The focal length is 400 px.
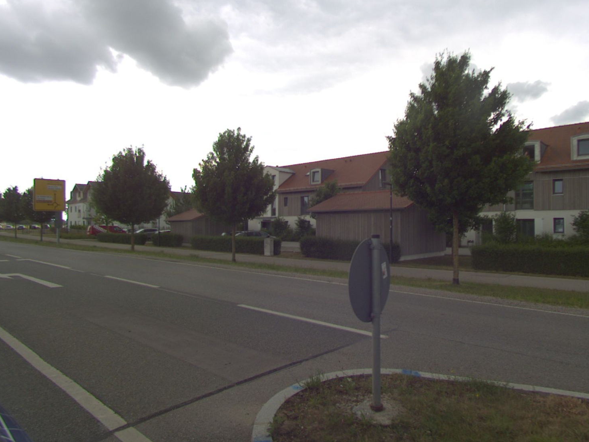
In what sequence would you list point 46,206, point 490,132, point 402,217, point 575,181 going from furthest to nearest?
point 46,206
point 575,181
point 402,217
point 490,132

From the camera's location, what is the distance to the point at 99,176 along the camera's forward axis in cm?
2780

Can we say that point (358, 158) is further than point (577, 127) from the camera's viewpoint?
Yes

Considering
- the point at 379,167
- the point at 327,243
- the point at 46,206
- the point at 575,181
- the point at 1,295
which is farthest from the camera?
the point at 379,167

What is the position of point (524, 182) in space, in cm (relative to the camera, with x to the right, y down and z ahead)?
(640, -105, 1082)

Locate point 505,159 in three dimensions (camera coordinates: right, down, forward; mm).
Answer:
(5991, -1703, 11048)

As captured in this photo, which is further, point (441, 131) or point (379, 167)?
point (379, 167)

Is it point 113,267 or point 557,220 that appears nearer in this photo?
point 113,267

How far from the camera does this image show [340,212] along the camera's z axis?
24.4 m

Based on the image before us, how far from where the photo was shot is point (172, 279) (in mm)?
10699

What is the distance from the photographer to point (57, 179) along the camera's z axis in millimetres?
37762

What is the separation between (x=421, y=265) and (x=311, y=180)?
2863cm

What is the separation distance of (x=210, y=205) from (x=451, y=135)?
39.2 ft

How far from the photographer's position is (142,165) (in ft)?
93.8

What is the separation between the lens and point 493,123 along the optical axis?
11.2 m

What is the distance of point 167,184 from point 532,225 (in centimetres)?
2823

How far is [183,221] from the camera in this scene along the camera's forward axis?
38.7 m

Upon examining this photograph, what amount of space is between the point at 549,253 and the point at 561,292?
22.6 ft

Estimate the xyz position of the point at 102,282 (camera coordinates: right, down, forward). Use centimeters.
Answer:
(-464, 145, 993)

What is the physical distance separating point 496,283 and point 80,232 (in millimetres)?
68181

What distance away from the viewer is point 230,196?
1897 centimetres

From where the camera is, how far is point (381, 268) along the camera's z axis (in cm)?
1821

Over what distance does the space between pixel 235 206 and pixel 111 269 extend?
7.74 metres
